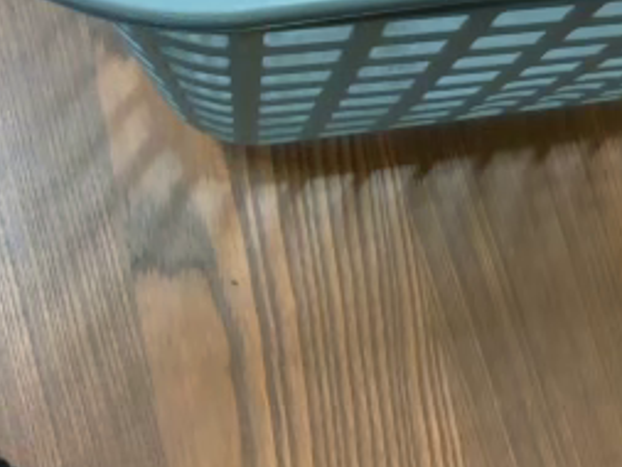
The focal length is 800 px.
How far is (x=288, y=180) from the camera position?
1.475 ft

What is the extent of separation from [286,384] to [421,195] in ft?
0.424

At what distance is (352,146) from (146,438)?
190mm

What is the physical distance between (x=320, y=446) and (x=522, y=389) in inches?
4.58

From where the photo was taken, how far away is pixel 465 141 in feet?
1.519

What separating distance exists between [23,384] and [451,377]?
8.63 inches

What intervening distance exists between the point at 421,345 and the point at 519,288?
6.7cm

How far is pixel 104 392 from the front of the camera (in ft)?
1.387

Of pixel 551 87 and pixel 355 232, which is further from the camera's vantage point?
pixel 355 232

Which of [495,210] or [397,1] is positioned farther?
[495,210]

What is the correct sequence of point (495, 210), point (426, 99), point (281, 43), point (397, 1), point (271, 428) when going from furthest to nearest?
point (495, 210) → point (271, 428) → point (426, 99) → point (281, 43) → point (397, 1)

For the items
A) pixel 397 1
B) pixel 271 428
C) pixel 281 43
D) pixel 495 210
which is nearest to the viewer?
pixel 397 1

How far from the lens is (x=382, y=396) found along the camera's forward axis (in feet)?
1.421

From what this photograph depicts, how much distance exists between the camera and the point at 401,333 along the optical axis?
0.440 meters

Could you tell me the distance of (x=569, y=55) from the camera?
299 millimetres

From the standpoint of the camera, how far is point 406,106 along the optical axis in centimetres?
36.0

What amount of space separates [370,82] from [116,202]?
0.187 m

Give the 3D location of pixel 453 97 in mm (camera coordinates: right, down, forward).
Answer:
(65, -62, 356)

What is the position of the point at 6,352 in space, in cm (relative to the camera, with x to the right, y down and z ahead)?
(-14.9, 5.9, 42.3)

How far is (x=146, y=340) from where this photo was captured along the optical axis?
1.407 ft

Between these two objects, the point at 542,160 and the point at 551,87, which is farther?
the point at 542,160

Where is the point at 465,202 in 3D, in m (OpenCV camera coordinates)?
(0.090, -0.018, 0.456)

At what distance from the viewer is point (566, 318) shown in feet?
1.473
